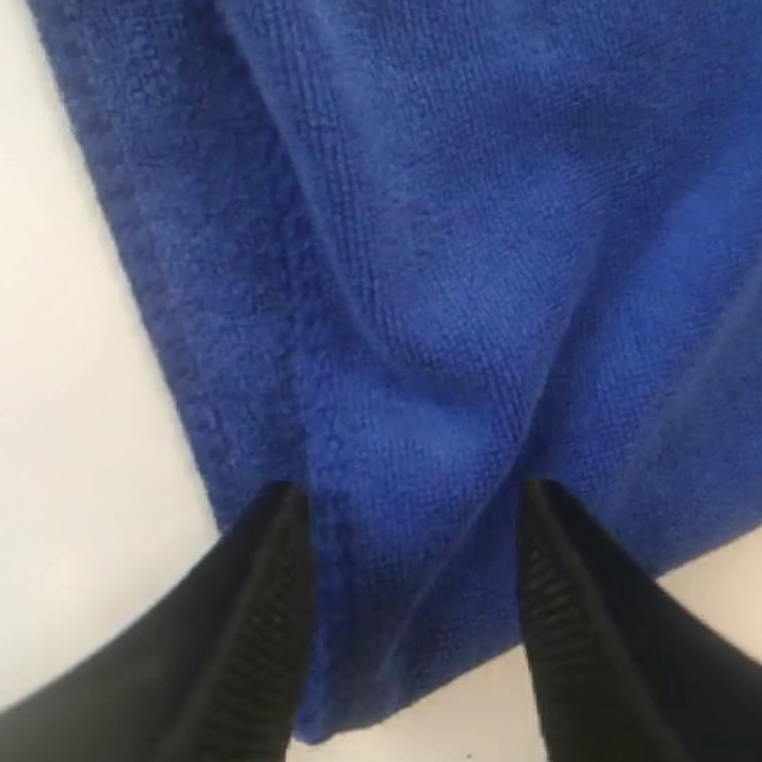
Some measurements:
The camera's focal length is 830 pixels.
the blue towel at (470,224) left/right from fingers - right 1.0 centimetres
fingertips to the blue towel along approach axis - 3.5 centimetres
hand-cam up/down offset from the tool axis to the blue towel - up 3.8 centimetres
